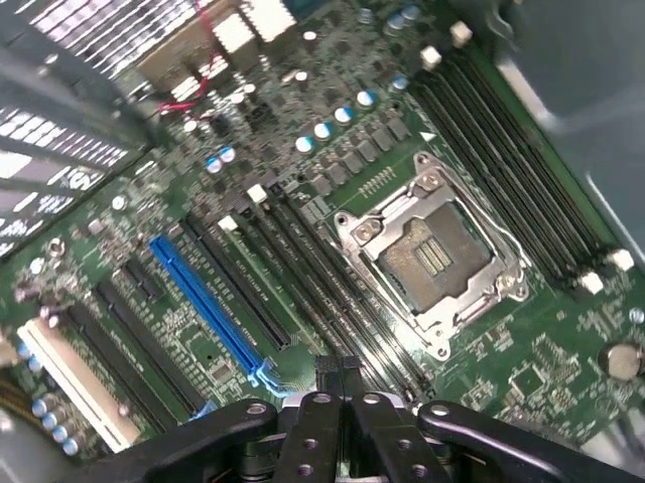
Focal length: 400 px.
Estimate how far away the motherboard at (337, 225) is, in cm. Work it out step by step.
Actual size ≈ 31.7 cm
Edges: (40, 234), (601, 218)
Apparent size = sqrt((601 - 40)^2 + (234 - 218)^2) = 561 px
Distance from the camera = focal length * actual size / apparent size = 400 * 31.7 / 561 = 22.6 cm
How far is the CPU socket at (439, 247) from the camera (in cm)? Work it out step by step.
Actual size ≈ 7.5 cm
Edges: (381, 299), (483, 209)
Apparent size = sqrt((483 - 381)^2 + (299 - 209)^2) = 136 px
Distance from the camera = focal length * actual size / apparent size = 400 * 7.5 / 136 = 22.1 cm
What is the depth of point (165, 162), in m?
0.220
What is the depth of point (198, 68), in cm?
20.2
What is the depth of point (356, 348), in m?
0.222
